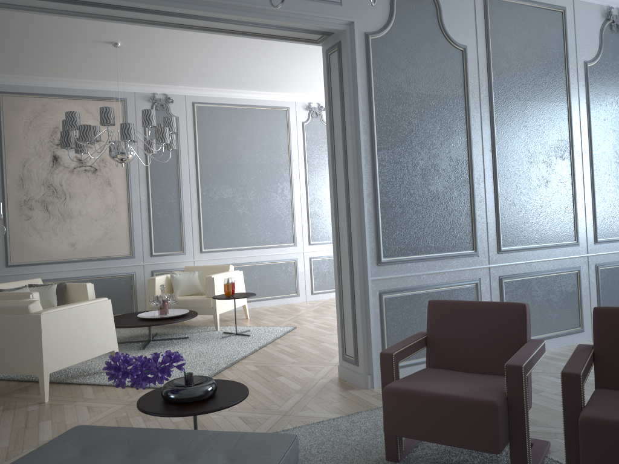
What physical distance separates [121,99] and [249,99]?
157 centimetres

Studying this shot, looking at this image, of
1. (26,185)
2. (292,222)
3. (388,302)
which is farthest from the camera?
(292,222)

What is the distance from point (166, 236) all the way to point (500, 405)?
5.05 metres

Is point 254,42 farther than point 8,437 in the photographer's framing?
Yes

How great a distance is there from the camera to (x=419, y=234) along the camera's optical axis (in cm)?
345

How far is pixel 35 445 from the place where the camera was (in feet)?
8.66

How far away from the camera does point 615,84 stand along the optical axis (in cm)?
437

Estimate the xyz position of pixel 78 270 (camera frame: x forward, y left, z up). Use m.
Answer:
(5.89, 2.54, -0.53)

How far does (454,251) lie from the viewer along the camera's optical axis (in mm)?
3574

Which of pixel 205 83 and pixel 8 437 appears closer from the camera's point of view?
pixel 8 437

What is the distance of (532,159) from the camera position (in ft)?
12.9

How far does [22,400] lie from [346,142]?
8.56 feet

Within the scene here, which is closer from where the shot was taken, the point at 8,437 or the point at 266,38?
the point at 8,437

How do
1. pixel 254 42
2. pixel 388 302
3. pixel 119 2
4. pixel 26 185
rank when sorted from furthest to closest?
pixel 26 185
pixel 254 42
pixel 388 302
pixel 119 2

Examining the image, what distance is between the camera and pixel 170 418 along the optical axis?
2.91 m

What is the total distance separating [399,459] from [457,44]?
2.67 metres

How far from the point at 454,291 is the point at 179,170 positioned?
394cm

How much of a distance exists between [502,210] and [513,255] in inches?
13.1

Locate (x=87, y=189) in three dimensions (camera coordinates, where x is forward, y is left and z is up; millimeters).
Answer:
(5955, 2468, 370)

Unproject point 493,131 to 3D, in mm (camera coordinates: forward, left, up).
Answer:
(3746, -1287, 638)

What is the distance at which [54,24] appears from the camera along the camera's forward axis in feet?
14.2

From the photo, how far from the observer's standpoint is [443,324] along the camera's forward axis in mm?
2471

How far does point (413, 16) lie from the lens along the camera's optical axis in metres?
3.48
